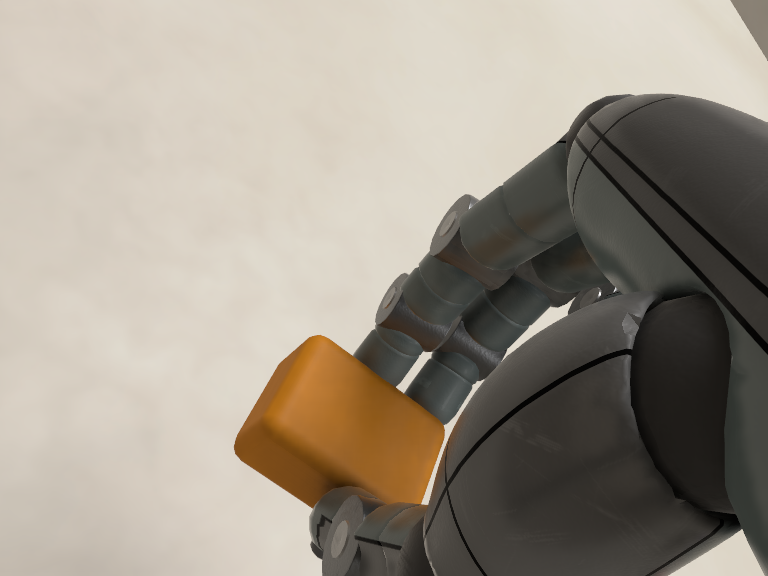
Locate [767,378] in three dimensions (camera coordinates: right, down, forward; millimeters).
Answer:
(38, 9, 73)

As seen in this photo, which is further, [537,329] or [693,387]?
[537,329]

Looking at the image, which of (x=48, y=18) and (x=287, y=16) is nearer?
(x=48, y=18)

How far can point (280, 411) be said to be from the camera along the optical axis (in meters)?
0.18

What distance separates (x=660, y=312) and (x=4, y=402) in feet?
0.91

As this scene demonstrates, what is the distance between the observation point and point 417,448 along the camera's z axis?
20.2 centimetres

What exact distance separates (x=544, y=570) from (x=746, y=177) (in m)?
0.06

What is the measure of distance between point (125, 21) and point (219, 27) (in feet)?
0.19

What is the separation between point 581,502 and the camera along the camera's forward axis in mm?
89

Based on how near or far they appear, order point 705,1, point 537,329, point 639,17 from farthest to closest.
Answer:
point 705,1
point 639,17
point 537,329

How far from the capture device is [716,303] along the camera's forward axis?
8.7 cm

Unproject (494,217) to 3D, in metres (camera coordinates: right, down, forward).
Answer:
(0.025, -0.016, 0.169)

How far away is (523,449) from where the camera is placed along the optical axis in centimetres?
9.3

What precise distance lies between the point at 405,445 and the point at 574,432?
11.6 centimetres

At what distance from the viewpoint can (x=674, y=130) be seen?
0.11 metres

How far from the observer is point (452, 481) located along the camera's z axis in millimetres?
106

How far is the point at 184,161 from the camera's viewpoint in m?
0.39

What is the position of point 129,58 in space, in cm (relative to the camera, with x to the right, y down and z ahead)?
(-13.8, -12.5, 40.0)

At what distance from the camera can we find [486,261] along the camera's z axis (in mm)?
180

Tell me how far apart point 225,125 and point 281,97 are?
0.162ft

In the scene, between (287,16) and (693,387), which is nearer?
(693,387)

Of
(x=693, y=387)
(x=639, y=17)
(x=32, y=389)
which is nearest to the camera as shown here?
(x=693, y=387)
